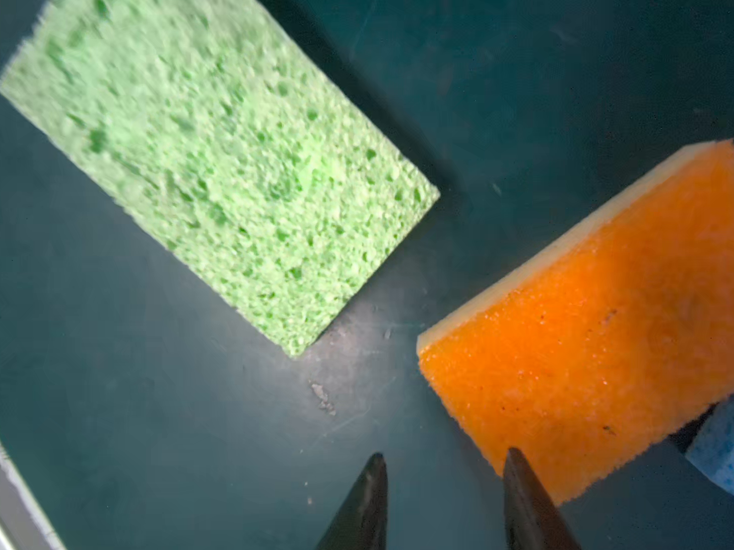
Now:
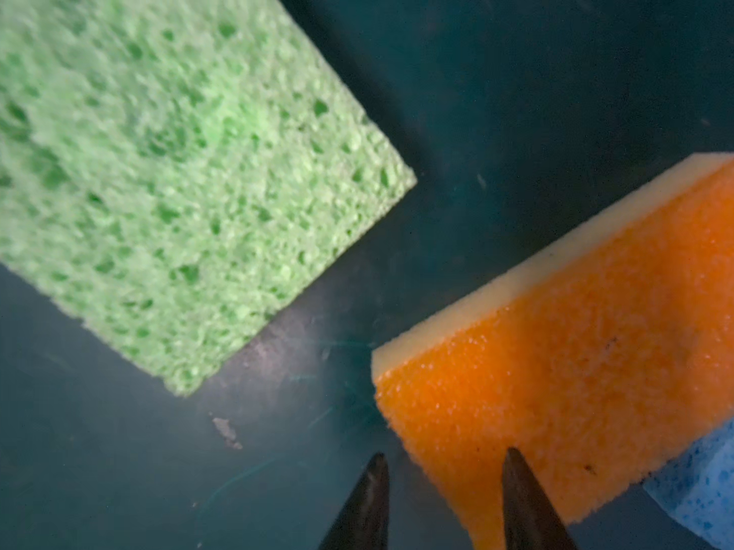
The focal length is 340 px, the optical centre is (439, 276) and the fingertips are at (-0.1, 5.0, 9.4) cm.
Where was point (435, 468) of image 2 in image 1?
[468, 422]
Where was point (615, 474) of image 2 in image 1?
[634, 435]
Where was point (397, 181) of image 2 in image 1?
[426, 196]
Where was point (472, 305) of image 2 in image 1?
[496, 287]
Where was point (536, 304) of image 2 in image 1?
[539, 285]
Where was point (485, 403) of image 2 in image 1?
[505, 368]
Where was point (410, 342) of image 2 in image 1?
[449, 319]
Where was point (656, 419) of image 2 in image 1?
[667, 383]
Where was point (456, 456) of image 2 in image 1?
[486, 413]
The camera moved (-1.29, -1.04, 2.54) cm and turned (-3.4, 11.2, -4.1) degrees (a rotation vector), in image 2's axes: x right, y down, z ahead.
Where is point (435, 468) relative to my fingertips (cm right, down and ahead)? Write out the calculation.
Same point in image 1: (468, 422)
Lens distortion: small
With the camera's turn undone = (468, 422) rotated by (3.4, -11.2, 4.1) degrees = (392, 399)
Parallax in y = 399 − 468 = -69 px
Pixels from centre = 399 − 276 = 123 px
Depth = (focal length × move down − pixels from centre × move ahead) / parallax = (340 × (-1.04) − 123 × 2.54) / (-69) = (-353.6 − 312.42) / (-69) = -666.02 / (-69) = 9.7 cm
Right of the camera ≈ -0.1 cm
Down from the camera ≈ 5.1 cm
Offset = (right, down, depth) − fingertips = (-0.1, 5.1, 9.7) − (-0.1, 5.0, 9.4) = (0.0, 0.1, 0.3) cm
Would closing now pinch that exact spot? yes
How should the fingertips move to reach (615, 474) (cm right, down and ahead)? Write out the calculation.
Same point in image 1: (634, 435)
Lens distortion: small
With the camera's turn undone = (634, 435) rotated by (3.4, -11.2, 4.1) degrees = (541, 409)
Parallax in x = 541 − 615 = -74 px
Pixels from centre = 541 − 439 = 102 px
Depth = (focal length × move right − pixels from centre × move ahead) / parallax = (340 × (-1.29) − 102 × 2.54) / (-74) = (-438.6 − 259.08) / (-74) = -697.68 / (-74) = 9.4 cm
Right of the camera ≈ 4.9 cm
Down from the camera ≈ 5.2 cm
Offset = (right, down, depth) − fingertips = (4.9, 5.2, 9.4) − (-0.1, 5.0, 9.4) = (5.0, 0.2, 0.0) cm
Would closing now pinch that exact spot? maybe
